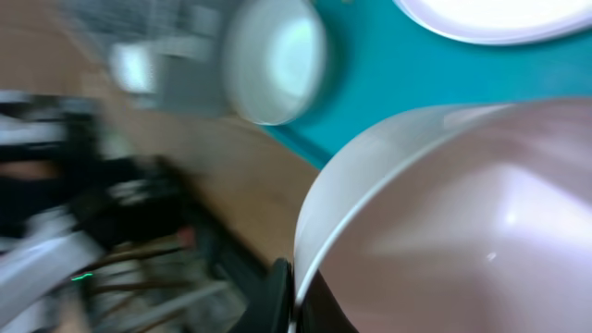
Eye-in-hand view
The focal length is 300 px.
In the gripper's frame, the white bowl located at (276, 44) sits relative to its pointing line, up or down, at 6 cm up.
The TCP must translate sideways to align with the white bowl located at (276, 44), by 2 cm left.
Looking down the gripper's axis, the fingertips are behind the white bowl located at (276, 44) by 27 cm.
